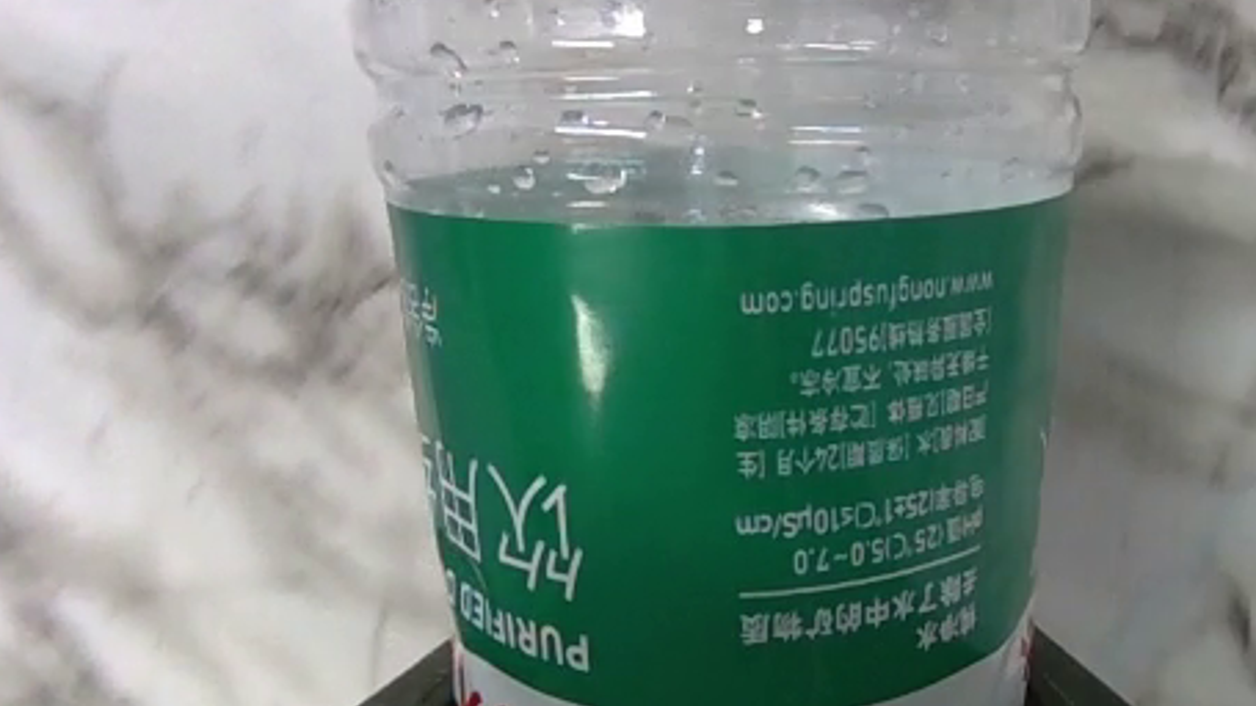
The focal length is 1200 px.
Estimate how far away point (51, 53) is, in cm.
23.0
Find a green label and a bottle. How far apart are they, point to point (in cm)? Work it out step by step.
Green label: at (735, 404), depth ≈ 7.8 cm
Bottle: at (721, 31), depth ≈ 7.2 cm
Difference in the image plane ≈ 2.2 cm
Depth difference = 7.8 − 7.2 = 0.6 cm
Straight-line distance = √(difference in the image plane² + depth difference²) = √(2.2² + 0.6²) = 2.3 cm
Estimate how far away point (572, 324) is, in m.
0.076
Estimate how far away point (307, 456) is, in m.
0.232
